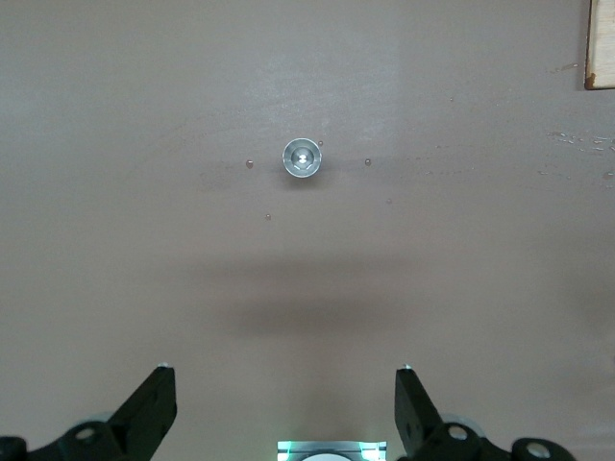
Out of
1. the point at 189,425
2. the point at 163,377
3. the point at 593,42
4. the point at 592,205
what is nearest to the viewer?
the point at 163,377

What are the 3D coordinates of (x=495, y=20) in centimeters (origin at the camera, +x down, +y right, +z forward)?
(-31.1, 26.8, 53.6)

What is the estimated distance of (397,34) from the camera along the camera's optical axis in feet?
1.771

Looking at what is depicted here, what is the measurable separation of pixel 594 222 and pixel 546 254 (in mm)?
88

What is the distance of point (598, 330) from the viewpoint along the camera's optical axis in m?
0.626

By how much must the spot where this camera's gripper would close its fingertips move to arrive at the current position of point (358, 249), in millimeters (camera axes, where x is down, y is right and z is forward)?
(-38, 88, 436)

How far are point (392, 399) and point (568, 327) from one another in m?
0.322

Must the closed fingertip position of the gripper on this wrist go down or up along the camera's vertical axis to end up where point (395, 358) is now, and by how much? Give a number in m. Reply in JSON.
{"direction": "down", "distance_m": 0.150}

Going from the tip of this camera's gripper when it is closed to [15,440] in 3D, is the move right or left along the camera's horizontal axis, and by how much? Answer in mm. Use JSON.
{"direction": "left", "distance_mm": 65}

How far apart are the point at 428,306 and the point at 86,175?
1.921 feet

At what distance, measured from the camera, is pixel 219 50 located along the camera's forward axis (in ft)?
1.785

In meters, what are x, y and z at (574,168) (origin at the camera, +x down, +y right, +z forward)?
(-0.103, 0.410, 0.575)

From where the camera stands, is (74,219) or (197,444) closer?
(74,219)

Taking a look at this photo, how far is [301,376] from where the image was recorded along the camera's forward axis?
64.0 centimetres

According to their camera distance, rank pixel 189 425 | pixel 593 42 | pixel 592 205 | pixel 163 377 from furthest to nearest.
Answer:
pixel 189 425 → pixel 592 205 → pixel 593 42 → pixel 163 377

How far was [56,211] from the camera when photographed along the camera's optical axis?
0.586 m

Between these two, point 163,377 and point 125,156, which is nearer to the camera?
point 163,377

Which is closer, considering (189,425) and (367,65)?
(367,65)

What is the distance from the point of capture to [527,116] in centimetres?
56.1

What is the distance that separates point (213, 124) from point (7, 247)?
392mm

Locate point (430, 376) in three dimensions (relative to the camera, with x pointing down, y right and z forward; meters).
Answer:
(0.245, 0.206, 0.641)

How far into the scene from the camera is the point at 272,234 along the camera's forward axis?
1.952ft

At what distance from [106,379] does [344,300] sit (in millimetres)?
435

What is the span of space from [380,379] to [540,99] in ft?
1.692

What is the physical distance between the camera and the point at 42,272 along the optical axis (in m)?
0.604

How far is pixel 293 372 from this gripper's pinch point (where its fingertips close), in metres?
0.506

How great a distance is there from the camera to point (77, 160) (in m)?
0.572
